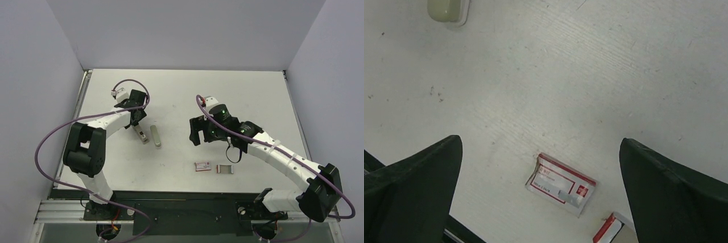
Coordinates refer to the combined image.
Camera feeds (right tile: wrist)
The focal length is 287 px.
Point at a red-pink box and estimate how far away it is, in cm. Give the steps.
Position in the image: (561, 184)
Opposite edges: (534, 170), (588, 199)
Size in pixels = √((588 - 534)² + (199 - 170)²) = 61 px
Physical size ≈ 6.4 cm
Distance from the camera = focal length · physical size / size in pixels = 287 · 6.4 / 61 = 30.1 cm
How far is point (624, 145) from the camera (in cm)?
14.1
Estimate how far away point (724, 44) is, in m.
0.271
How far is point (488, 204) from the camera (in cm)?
33.1
